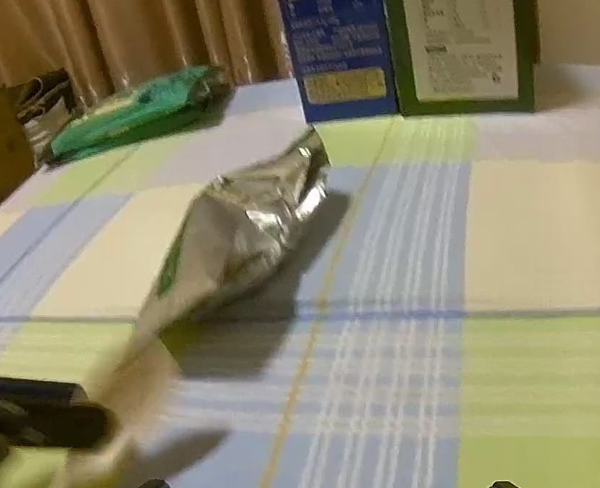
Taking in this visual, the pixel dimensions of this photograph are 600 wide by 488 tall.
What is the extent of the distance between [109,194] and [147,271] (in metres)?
0.167

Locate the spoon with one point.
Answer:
(125, 408)

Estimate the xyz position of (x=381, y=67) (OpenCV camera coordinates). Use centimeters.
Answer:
(7.1, -16.2, 47.5)

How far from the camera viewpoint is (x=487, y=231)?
1.029 ft

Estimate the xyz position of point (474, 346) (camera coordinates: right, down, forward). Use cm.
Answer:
(8.0, 4.5, 23.9)

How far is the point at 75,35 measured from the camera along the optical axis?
1.444 metres

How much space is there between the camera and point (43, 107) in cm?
137.4

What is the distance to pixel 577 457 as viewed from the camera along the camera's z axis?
0.175 m

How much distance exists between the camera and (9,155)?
4.054ft

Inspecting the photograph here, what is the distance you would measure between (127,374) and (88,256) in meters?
0.156

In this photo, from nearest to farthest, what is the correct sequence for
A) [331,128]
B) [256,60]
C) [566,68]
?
[331,128] < [566,68] < [256,60]

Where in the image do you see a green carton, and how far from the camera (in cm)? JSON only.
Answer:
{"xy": [461, 9], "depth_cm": 41.9}

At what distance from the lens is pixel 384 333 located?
25.9 cm

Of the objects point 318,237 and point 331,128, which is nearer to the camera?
point 318,237

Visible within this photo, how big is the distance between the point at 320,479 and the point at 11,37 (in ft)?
6.142

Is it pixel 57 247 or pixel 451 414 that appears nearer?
pixel 451 414

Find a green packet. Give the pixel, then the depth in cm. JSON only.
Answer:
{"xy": [140, 110], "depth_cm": 57.7}

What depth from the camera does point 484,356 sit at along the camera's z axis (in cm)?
23.1

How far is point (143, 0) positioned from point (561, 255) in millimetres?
1484

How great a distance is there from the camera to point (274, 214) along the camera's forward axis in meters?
0.319
